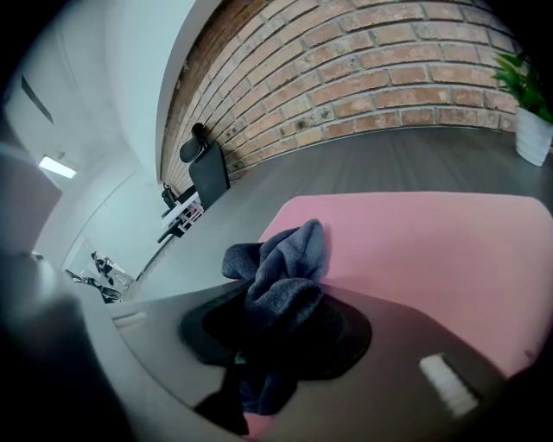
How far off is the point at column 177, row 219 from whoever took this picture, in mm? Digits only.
905

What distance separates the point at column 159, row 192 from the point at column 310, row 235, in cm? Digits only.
425.1

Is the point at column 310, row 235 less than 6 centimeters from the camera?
Nope

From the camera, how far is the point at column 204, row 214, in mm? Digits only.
457

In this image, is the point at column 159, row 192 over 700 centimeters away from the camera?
Nope

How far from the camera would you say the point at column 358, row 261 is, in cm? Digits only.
10.6

